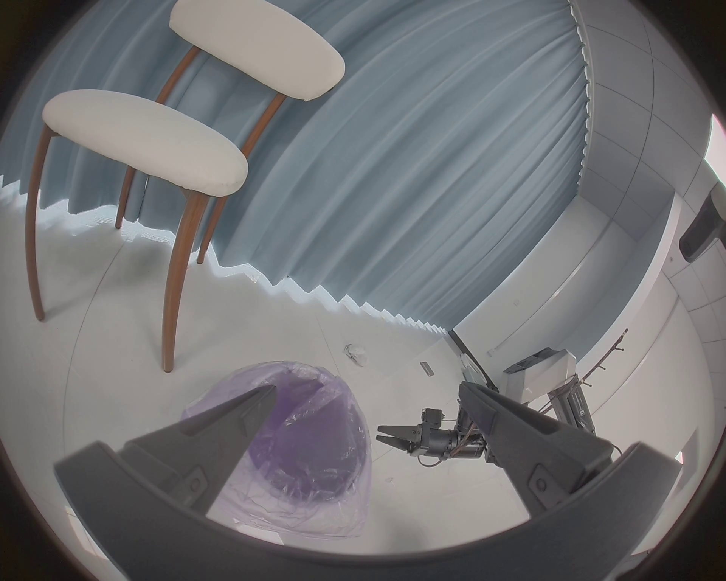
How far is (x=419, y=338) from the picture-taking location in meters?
1.654

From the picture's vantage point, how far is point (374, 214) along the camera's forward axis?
2.471 ft

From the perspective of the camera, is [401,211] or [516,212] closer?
[401,211]

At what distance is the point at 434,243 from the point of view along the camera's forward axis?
43.50 inches

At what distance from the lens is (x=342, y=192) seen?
627 mm

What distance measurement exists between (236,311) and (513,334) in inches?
112.40

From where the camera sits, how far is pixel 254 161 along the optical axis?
0.520m

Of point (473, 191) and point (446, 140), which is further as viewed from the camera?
point (473, 191)

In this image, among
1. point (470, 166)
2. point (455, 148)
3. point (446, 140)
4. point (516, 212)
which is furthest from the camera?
point (516, 212)

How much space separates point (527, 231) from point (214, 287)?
248.6cm

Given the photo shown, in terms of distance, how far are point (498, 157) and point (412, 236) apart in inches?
26.72

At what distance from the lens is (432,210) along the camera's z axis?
0.964 meters

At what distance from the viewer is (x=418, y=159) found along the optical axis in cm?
65.2

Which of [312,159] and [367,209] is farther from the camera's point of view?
[367,209]

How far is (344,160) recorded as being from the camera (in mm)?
584

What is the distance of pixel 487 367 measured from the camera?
7.313ft

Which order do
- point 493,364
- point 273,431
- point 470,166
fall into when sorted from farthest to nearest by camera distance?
point 493,364, point 470,166, point 273,431

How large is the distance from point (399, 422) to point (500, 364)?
219.8cm

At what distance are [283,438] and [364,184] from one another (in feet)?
2.663

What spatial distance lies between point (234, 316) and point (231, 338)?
90 millimetres

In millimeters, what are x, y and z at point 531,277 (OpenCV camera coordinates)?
(2199, -172, 2060)

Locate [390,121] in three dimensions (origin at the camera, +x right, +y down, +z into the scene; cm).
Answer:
(8.9, -55.8, 51.9)

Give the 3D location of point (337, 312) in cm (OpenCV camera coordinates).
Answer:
(-13.5, 11.6, 104.6)
